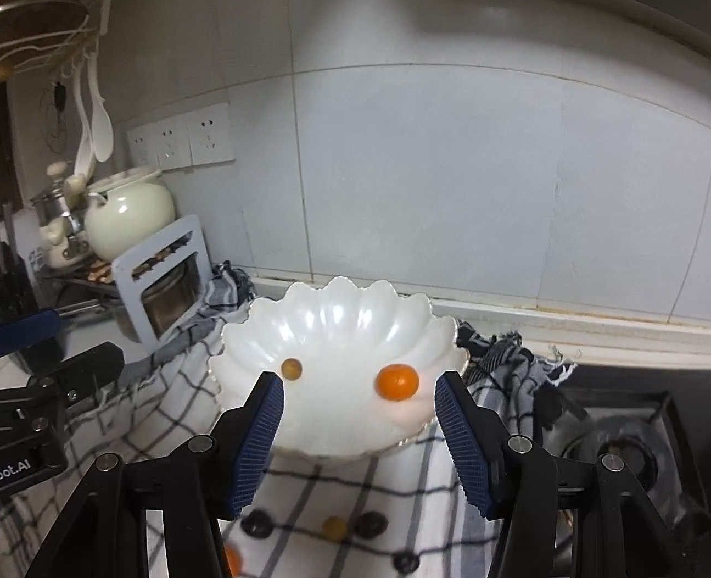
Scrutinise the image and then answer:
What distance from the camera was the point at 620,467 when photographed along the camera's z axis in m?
0.056

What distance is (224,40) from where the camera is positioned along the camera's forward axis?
361 mm

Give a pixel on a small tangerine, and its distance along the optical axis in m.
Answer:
(397,383), 0.351 m

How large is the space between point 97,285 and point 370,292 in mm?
415

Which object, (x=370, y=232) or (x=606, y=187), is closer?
(x=606, y=187)

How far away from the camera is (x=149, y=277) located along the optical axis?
0.412 metres

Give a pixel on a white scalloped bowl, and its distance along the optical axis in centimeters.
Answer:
[343, 316], 47.2 centimeters

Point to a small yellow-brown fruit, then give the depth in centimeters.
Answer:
(291, 369), 39.2 centimeters

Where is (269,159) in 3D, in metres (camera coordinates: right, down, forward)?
(-0.123, -0.183, 0.445)

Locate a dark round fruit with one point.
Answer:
[259, 523]

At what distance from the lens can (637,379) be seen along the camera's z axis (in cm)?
33.4

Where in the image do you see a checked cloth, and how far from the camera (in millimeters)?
(354, 486), 285 millimeters

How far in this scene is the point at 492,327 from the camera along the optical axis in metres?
0.455

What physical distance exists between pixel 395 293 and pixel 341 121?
240 millimetres

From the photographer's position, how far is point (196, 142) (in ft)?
1.489

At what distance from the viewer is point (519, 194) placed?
0.370 m

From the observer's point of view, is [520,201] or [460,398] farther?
[520,201]

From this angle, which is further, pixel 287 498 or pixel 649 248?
pixel 649 248

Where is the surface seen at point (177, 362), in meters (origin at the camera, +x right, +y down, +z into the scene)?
(-0.256, 0.105, 0.431)

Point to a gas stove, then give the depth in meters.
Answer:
(629, 437), 0.231 meters

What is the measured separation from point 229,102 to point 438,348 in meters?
0.442

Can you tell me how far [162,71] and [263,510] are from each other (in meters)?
0.626

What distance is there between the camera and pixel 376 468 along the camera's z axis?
0.301m
